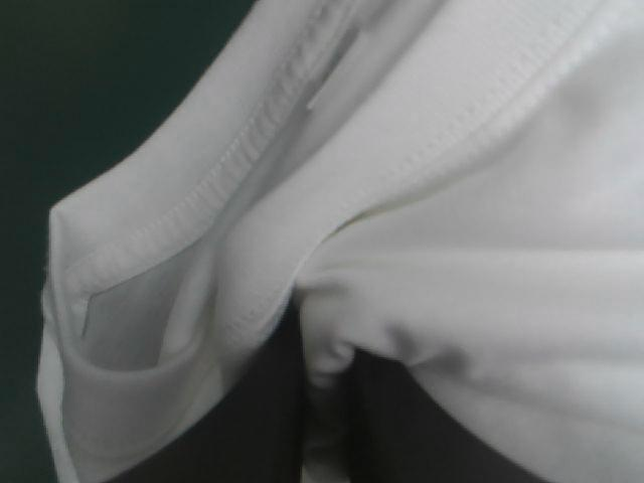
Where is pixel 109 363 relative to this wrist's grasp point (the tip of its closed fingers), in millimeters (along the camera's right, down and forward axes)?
(-59, 8, 14)

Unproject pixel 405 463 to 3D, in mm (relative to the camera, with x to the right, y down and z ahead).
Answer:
(11, 31, 63)

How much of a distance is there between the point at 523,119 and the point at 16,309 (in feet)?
0.461

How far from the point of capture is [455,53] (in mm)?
98

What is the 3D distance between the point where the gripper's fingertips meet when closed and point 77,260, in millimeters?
69

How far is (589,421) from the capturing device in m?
0.108

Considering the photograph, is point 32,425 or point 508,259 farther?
point 32,425

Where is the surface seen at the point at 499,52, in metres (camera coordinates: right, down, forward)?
(0.035, -0.032, 0.097)

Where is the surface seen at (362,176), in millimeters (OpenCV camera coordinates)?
(9, -9, 102)

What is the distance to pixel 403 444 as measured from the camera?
0.069 m

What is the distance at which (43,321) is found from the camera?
140mm

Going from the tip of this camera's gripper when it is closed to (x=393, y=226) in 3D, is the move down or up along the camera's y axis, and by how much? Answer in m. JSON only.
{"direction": "up", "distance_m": 0.030}

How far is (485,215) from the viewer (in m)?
0.100

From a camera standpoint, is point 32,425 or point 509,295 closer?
point 509,295

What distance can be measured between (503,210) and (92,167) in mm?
97

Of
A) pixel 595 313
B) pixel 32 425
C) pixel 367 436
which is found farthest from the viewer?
pixel 32 425

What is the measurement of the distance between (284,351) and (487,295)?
0.137 feet

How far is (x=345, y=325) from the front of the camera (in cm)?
9.7

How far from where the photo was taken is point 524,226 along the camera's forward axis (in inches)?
3.92

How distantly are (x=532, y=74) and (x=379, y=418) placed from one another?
70 millimetres

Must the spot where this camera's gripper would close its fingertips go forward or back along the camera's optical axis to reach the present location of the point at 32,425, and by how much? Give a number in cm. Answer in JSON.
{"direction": "forward", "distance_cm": 3.1}

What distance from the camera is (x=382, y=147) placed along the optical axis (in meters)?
0.101

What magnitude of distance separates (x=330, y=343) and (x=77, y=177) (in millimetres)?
77

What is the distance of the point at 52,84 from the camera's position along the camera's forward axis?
0.392 feet

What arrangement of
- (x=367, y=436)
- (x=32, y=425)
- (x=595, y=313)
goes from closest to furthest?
(x=367, y=436)
(x=595, y=313)
(x=32, y=425)

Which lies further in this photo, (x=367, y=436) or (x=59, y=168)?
(x=59, y=168)
